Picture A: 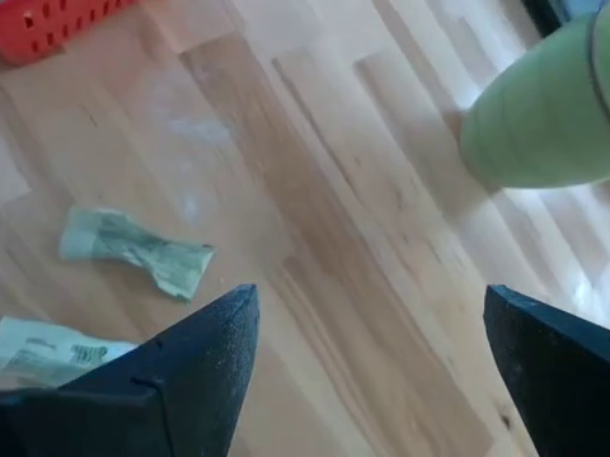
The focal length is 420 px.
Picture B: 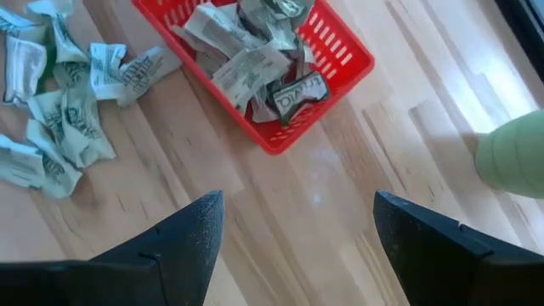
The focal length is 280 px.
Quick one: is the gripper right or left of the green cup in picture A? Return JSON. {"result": "left"}
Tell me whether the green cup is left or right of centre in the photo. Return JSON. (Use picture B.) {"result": "right"}
